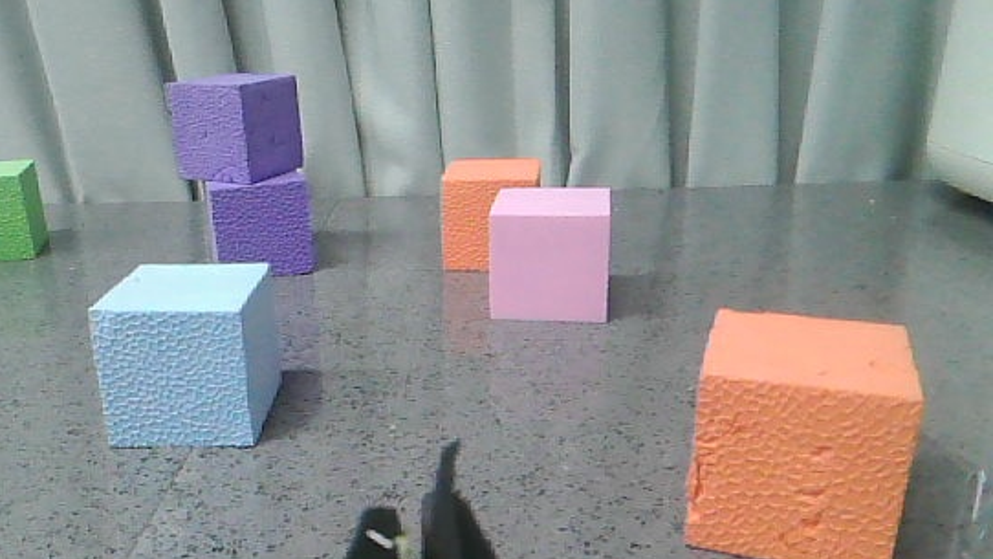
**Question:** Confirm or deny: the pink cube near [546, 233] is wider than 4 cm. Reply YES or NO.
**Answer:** YES

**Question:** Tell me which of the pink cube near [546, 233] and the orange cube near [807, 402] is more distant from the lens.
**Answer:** the pink cube

